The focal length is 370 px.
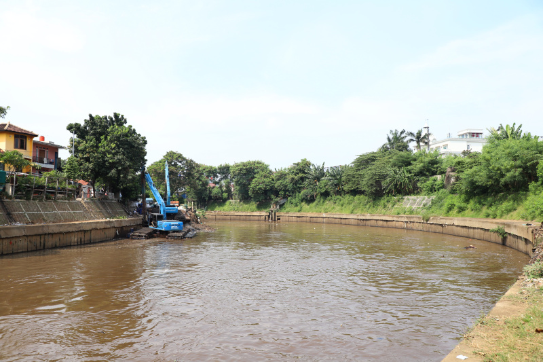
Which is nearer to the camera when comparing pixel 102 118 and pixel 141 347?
pixel 141 347

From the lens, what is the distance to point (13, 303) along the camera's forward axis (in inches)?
476

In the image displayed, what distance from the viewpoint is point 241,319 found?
10562mm

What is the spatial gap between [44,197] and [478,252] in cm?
3063

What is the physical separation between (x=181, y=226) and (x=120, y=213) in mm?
8333

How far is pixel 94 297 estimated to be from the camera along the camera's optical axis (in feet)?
42.0

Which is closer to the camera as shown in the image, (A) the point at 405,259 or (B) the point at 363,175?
(A) the point at 405,259

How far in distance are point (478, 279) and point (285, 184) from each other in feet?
201

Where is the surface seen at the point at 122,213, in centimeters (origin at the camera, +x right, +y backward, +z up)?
(-1586, -3900, -347)

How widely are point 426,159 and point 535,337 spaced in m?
48.2

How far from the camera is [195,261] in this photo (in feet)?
69.1

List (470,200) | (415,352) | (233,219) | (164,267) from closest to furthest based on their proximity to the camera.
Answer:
(415,352) < (164,267) < (470,200) < (233,219)

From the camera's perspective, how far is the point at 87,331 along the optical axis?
31.4 feet

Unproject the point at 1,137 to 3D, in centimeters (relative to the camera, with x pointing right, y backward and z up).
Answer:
(-2967, -4028, 478)

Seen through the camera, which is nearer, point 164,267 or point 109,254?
point 164,267

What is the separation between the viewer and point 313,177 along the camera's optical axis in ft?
232

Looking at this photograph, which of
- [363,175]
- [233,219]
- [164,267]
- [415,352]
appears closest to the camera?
[415,352]

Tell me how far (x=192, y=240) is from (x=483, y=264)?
907 inches

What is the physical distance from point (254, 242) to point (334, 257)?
1056 centimetres

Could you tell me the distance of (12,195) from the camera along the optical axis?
24547 millimetres

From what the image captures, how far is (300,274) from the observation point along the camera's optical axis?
57.0ft

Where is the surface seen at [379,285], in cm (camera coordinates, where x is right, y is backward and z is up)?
(428, -1458, -416)

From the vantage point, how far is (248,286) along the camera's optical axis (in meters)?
14.8
